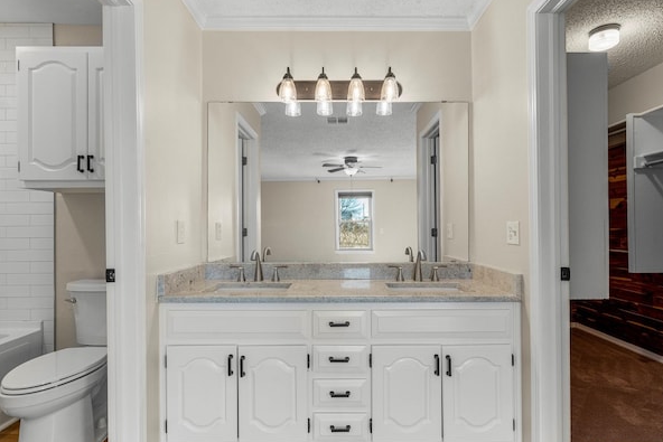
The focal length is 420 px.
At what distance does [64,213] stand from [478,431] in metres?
2.69

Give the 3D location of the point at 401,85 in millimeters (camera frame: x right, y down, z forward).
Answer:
(441, -851, 2620)

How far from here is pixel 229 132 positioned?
2656mm

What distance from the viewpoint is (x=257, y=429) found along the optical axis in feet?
6.59

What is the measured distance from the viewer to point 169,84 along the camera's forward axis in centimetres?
213

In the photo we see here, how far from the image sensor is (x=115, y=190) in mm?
1768

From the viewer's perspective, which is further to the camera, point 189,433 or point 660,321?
point 660,321

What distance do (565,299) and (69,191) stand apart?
8.86 ft

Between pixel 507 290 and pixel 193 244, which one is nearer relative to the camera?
pixel 507 290

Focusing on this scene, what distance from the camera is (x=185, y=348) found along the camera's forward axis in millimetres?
2023

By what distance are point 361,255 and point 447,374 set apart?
919 mm

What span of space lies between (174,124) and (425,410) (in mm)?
1903

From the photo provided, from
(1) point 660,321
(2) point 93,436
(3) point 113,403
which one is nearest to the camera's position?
(3) point 113,403

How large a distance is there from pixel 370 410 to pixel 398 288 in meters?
0.71

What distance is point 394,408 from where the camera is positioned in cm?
199

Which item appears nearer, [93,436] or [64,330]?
[93,436]

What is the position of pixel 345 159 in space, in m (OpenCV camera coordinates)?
(0.09, -0.40, 2.71)

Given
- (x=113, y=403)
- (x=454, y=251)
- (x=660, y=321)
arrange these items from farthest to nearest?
(x=660, y=321), (x=454, y=251), (x=113, y=403)

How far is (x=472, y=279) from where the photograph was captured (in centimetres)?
252

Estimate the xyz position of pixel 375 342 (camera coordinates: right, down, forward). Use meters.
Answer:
(0.21, 0.59, 2.01)

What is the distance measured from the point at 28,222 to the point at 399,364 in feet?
8.03

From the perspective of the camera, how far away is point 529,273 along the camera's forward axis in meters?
1.84

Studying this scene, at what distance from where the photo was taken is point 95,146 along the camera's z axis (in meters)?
2.23
